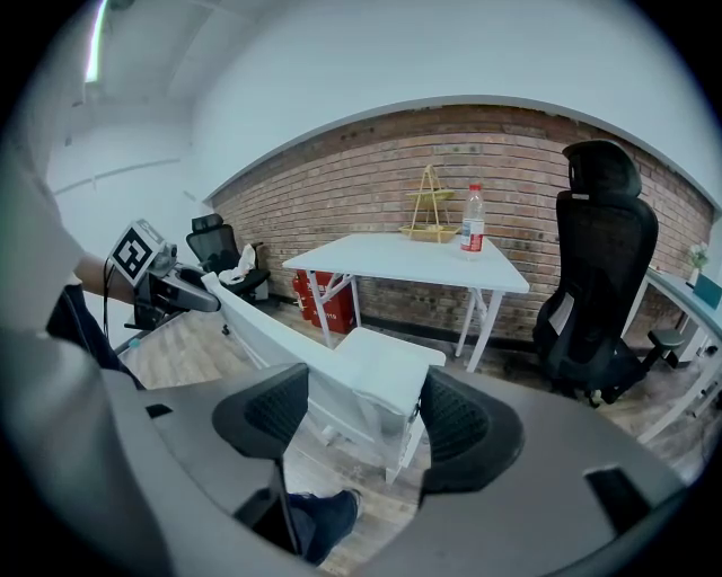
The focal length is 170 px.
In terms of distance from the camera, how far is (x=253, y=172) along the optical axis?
1.31 metres

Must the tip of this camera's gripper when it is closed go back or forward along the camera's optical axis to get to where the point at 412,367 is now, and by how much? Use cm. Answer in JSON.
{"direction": "back", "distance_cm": 2.7}

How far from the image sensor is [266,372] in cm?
7.3

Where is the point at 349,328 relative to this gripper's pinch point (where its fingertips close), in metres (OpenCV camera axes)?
(-0.095, 0.317, 1.243)

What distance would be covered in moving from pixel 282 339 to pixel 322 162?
1.25m

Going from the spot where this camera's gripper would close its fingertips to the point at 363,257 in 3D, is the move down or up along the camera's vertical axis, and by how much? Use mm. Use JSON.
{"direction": "up", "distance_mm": 142}

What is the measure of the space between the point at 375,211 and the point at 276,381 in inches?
41.48

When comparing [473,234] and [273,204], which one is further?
[273,204]

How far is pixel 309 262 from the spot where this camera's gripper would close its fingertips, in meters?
0.57

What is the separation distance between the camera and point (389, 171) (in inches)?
33.87

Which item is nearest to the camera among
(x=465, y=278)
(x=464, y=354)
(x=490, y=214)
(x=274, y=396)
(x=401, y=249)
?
(x=274, y=396)

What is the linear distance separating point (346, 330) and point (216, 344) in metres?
1.26

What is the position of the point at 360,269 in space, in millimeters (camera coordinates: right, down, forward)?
(-4, -37, 497)

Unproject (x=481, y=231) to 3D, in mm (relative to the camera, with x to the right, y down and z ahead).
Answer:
(339, -145, 419)

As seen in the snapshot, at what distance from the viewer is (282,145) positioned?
94.2 centimetres

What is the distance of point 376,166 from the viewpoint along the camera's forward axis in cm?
87.6

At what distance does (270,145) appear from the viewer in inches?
37.72

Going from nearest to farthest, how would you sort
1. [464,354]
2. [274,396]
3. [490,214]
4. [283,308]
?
[274,396], [490,214], [464,354], [283,308]

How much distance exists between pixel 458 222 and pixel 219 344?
208.8 cm

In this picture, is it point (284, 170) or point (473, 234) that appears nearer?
point (473, 234)

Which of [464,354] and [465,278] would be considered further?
[464,354]

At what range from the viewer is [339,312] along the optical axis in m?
1.23

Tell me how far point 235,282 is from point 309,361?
1747mm

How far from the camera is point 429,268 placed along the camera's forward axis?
454 millimetres

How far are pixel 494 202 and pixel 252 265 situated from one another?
2.06 m

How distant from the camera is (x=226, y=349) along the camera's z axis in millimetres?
1207

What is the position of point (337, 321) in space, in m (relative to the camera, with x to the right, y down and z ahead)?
(-0.183, 0.298, 1.278)
